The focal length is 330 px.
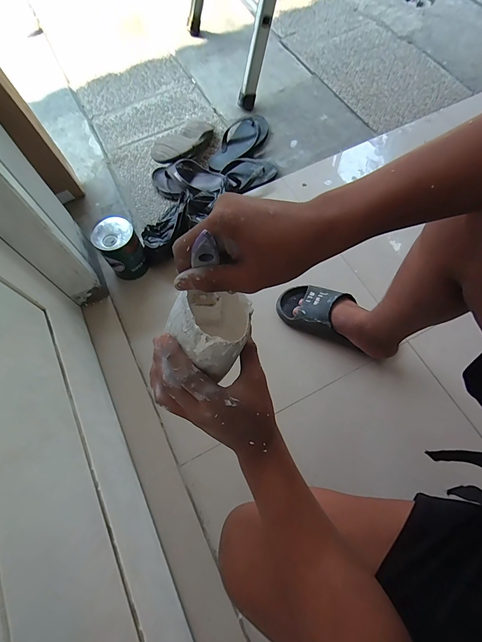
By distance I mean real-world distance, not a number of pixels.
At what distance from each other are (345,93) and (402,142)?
285 mm

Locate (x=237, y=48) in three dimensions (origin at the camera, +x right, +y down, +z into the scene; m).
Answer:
(-0.013, -1.029, 1.228)

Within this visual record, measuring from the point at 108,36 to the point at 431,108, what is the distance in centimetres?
140.2

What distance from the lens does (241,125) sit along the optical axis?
3.446ft

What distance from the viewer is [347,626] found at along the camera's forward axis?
0.919 feet

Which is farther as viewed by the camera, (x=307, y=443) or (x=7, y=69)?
(x=7, y=69)

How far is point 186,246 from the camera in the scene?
26.6 centimetres

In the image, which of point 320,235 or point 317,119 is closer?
point 320,235

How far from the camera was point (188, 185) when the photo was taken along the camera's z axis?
3.054 feet

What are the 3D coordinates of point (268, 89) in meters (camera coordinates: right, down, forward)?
(0.100, -0.859, 1.206)

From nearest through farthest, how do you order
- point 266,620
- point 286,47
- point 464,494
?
1. point 266,620
2. point 464,494
3. point 286,47

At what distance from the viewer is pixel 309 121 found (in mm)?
1065

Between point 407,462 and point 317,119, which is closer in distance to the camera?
point 407,462

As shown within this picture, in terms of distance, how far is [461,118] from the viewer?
1120 millimetres

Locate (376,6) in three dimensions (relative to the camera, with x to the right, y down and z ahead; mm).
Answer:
(547, -1265, 1310)

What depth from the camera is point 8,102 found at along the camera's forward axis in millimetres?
601

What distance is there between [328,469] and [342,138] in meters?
0.985

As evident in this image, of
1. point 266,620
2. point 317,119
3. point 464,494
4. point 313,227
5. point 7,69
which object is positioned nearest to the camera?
point 313,227

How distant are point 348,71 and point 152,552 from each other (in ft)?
5.044

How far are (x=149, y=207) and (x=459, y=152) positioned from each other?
0.891 metres

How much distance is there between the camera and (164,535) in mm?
624

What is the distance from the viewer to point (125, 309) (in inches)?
32.92

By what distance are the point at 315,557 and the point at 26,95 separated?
1826 mm
